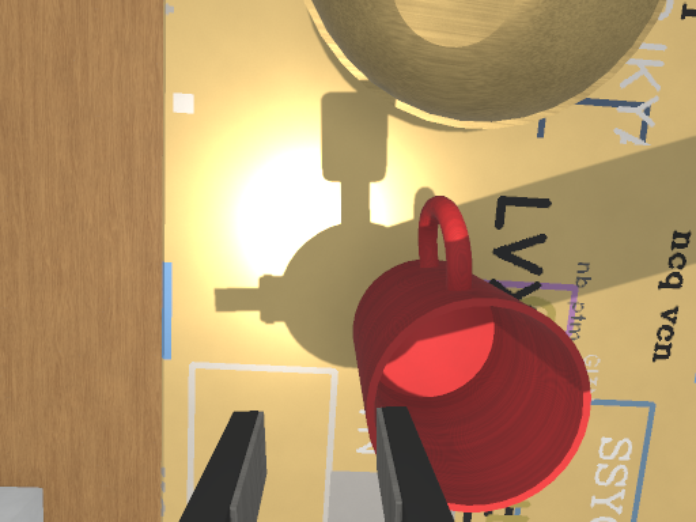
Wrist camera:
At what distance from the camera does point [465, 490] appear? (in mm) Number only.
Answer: 189
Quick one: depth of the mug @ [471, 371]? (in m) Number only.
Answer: 0.273
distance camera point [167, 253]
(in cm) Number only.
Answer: 26.0
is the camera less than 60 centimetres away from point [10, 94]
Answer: no
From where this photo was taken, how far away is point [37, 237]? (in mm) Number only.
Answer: 1180
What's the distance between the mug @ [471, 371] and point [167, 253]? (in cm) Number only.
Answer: 18.7
